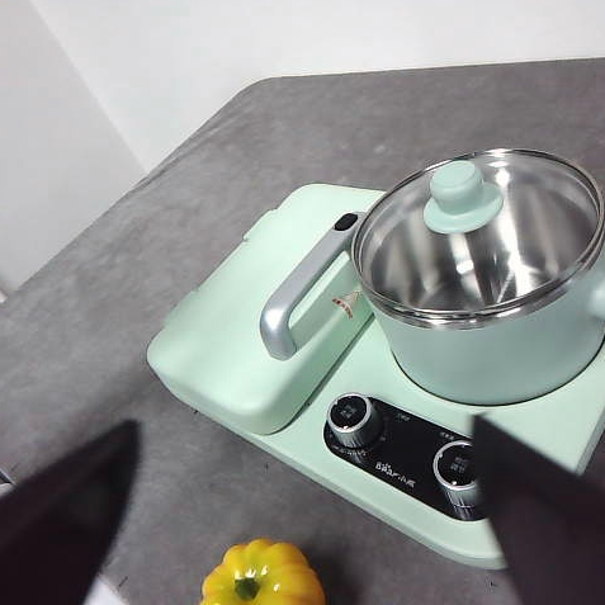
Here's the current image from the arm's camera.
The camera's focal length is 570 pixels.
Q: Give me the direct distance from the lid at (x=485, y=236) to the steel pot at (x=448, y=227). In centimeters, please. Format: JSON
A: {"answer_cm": 2.3}
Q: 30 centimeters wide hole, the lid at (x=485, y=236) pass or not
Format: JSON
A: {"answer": true}
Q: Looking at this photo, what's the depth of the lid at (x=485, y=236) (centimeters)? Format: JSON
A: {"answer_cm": 36.0}
